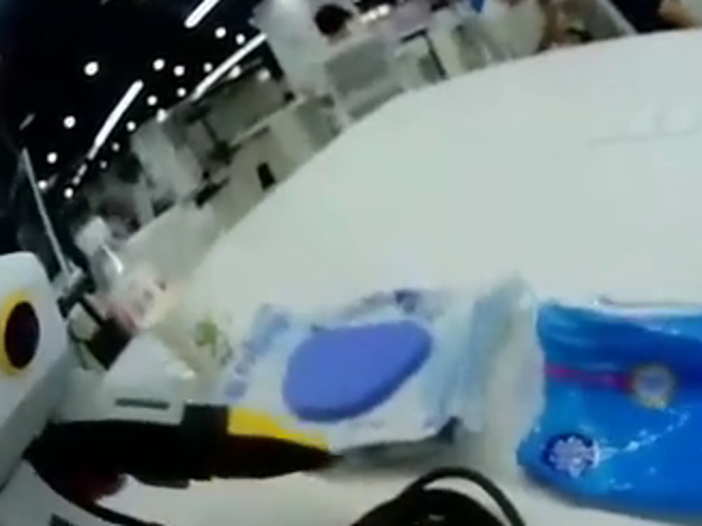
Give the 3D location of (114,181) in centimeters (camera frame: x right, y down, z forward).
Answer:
(-297.4, -108.7, 504.8)

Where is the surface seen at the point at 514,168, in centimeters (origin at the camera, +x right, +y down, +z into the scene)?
(14.8, -9.3, 40.6)

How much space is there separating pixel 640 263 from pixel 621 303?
3.5 centimetres

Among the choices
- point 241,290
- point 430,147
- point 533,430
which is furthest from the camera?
point 430,147

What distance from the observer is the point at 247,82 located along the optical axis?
5311 mm

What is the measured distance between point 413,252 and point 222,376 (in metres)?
0.189

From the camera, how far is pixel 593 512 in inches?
5.01

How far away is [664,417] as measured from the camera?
129 millimetres

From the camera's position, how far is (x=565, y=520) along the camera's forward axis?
0.131 meters

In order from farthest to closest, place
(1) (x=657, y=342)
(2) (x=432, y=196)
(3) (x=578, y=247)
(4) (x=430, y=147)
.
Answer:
(4) (x=430, y=147), (2) (x=432, y=196), (3) (x=578, y=247), (1) (x=657, y=342)

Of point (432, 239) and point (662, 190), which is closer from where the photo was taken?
point (662, 190)

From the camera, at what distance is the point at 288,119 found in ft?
14.175

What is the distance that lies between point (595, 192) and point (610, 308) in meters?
0.134

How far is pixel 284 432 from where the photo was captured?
17.7cm

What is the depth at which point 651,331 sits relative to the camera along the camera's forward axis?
0.440 ft

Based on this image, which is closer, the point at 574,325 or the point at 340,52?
the point at 574,325

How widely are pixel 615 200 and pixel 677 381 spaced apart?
7.26 inches

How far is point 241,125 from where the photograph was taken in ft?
17.856

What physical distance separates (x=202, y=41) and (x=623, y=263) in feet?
19.592

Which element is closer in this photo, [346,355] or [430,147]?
[346,355]

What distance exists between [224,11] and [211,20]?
18.4 centimetres

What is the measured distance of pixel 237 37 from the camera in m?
5.080

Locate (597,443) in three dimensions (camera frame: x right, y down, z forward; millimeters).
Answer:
(90, 66, 141)
